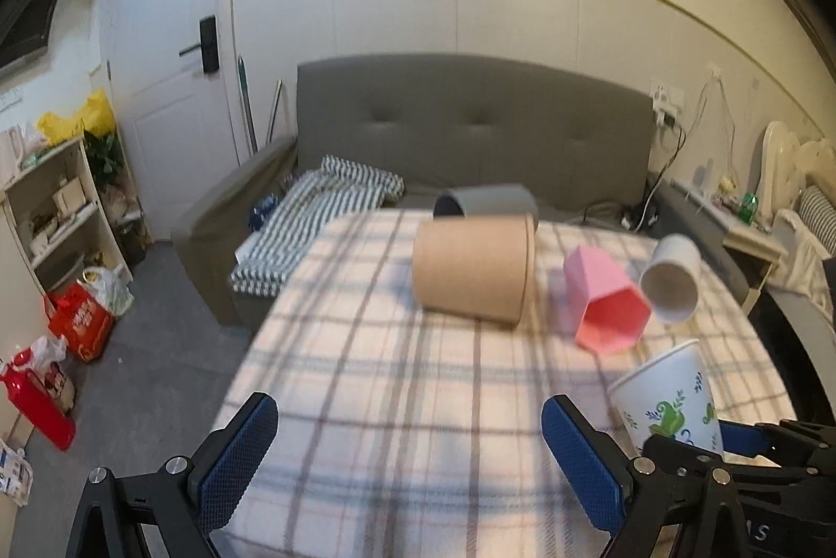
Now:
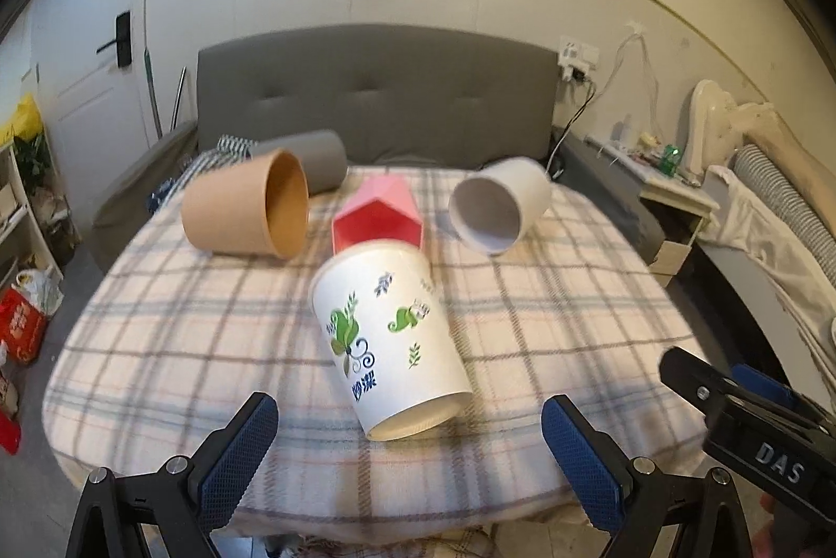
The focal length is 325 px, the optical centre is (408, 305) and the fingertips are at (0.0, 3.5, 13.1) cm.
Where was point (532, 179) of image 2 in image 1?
[698, 260]
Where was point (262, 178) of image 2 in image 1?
[523, 247]
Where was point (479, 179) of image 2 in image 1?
[669, 263]
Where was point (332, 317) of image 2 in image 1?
[659, 407]
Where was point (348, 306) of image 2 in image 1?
[677, 401]
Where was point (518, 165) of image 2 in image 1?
[684, 245]
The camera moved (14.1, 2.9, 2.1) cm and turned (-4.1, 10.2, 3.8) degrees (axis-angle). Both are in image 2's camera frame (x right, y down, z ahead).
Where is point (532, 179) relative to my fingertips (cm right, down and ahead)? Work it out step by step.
Match in image 1: (698, 260)
Lens distortion: too large to triangulate
Depth: about 26.5 cm
Right of the camera: about 11.3 cm
Down from the camera: about -11.5 cm
From the fingertips = (right, down, depth) - fingertips = (11.3, -11.5, 26.5) - (0.0, 3.5, 13.1) = (11.3, -15.0, 13.4) cm
Between the fingers? no
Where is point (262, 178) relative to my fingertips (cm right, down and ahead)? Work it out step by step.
Match in image 1: (523, 247)
Lens distortion: too large to triangulate
Depth: about 19.6 cm
Right of the camera: about -10.1 cm
Down from the camera: about -8.8 cm
From the fingertips = (right, down, depth) - fingertips = (-10.1, -8.8, 19.6) - (0.0, 3.5, 13.1) = (-10.1, -12.3, 6.5) cm
Between the fingers? no
